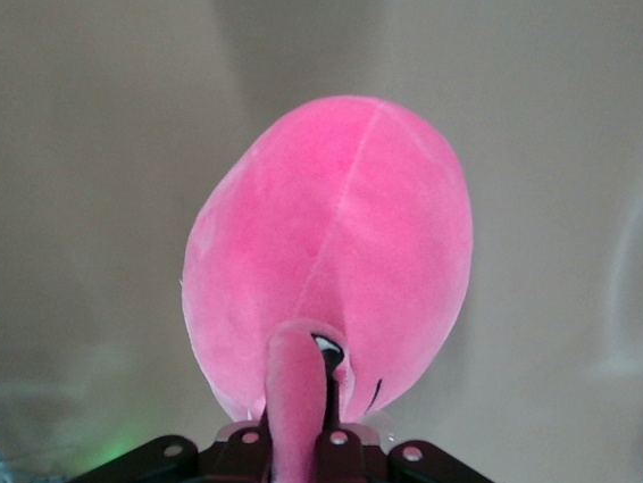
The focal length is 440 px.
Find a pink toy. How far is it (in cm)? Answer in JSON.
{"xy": [333, 235], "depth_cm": 17.4}
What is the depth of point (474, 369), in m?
0.66
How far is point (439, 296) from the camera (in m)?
0.19
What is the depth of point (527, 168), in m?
0.51
